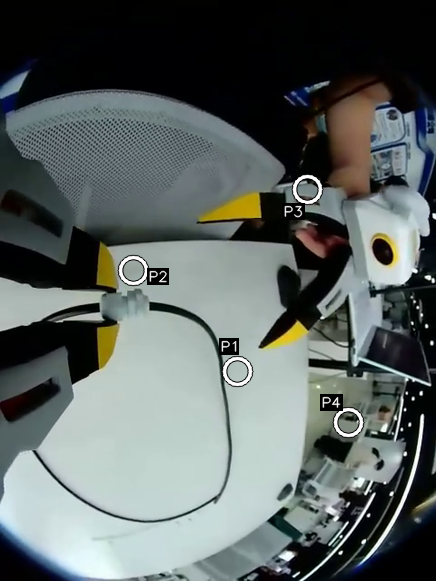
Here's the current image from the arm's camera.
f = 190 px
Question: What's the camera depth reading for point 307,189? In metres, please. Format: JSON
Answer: {"value_m": 0.124}

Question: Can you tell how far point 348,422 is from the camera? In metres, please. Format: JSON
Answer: {"value_m": 2.431}

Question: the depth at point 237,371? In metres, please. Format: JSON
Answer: {"value_m": 0.331}

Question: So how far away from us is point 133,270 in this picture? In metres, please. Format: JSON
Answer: {"value_m": 0.240}

